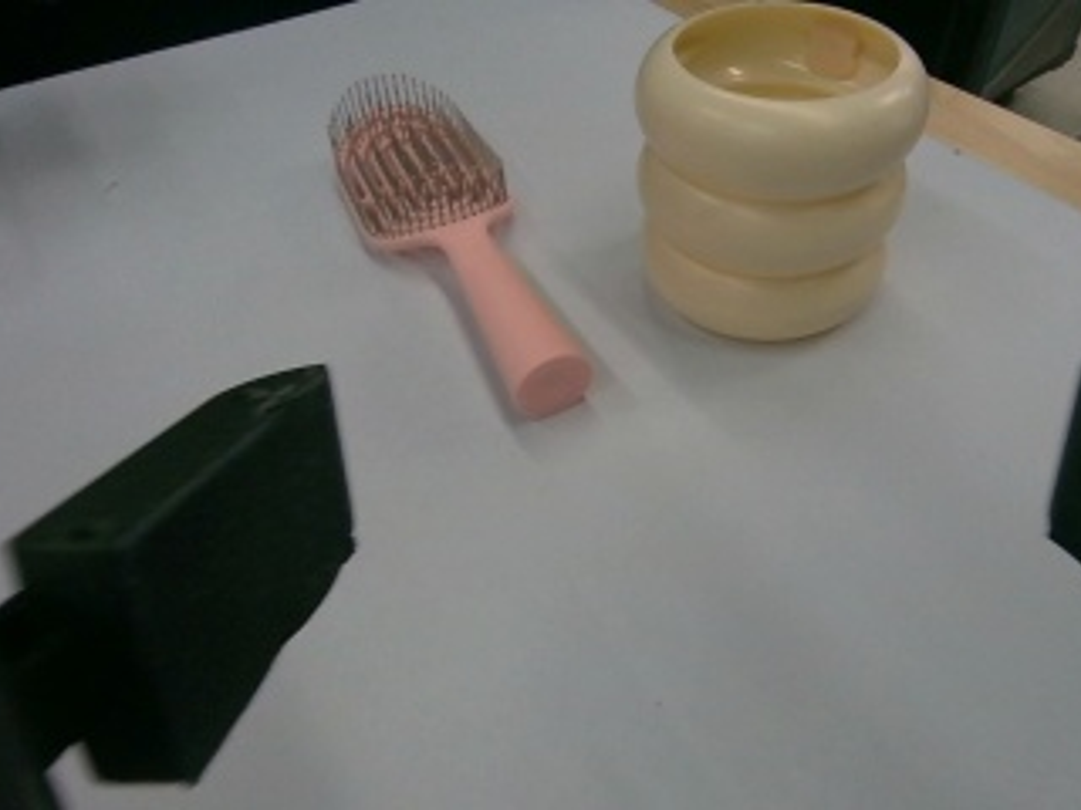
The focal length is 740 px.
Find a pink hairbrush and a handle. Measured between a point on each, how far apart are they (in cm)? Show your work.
Pink hairbrush: pixel (417, 167), depth ≈ 35.2 cm
Handle: pixel (542, 362), depth ≈ 25.1 cm
Gap across the image ≈ 12.5 cm
Depth gap = 35.2 - 25.1 = 10.1 cm
Total distance = √(gap across the image² + depth gap²) = √(12.5² + 10.1²) = 16.1 cm
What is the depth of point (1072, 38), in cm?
185.4
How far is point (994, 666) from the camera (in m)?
0.210
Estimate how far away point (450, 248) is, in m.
0.309
